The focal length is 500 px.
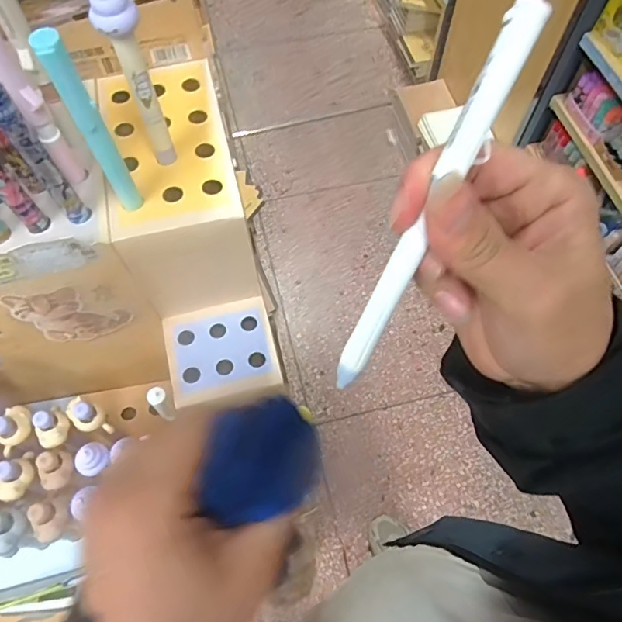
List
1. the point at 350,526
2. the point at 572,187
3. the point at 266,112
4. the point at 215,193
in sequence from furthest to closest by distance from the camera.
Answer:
1. the point at 266,112
2. the point at 350,526
3. the point at 215,193
4. the point at 572,187

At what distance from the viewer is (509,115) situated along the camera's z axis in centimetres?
147.9

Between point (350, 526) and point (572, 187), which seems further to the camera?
point (350, 526)

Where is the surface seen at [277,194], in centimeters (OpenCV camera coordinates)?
(-12.1, -42.1, 181.4)

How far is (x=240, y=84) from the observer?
2.103 metres

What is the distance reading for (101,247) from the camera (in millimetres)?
264

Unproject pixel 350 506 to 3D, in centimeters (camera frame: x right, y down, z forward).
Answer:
(11.4, 55.6, 140.4)

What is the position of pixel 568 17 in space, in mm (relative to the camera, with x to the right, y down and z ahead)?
(601, -685, 1163)

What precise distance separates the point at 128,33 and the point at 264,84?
1.993m

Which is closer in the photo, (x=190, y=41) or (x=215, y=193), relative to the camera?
(x=215, y=193)

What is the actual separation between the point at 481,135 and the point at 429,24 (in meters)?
2.016

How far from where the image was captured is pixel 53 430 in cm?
30.8

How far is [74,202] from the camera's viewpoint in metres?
0.257

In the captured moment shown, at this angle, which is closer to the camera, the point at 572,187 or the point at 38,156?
the point at 572,187

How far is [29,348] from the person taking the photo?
335mm

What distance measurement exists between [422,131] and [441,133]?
0.392 feet

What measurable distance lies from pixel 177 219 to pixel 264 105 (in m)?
1.877

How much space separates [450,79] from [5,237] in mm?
1807

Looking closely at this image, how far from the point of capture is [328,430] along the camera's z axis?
1.494 metres

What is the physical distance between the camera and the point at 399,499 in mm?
1366

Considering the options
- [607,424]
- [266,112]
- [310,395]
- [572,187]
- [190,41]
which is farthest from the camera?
[266,112]

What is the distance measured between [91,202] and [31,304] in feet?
0.233

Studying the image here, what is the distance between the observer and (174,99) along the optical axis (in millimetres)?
308
